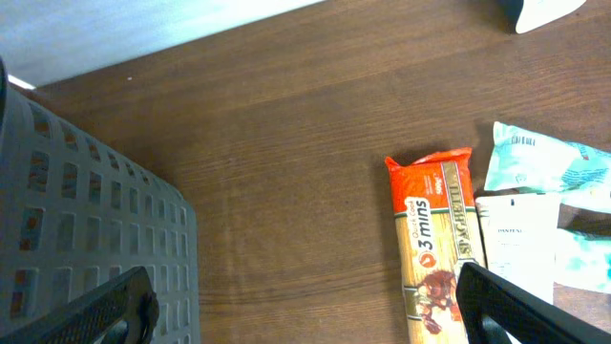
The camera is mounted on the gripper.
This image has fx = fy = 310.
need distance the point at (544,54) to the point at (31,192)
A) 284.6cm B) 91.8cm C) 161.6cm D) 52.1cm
D
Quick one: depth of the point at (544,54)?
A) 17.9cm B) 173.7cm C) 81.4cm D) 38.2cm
D
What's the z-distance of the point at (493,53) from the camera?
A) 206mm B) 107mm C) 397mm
C
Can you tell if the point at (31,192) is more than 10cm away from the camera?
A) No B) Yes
B
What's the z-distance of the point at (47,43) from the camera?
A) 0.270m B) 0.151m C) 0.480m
C
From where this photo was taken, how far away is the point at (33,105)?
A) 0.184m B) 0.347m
A
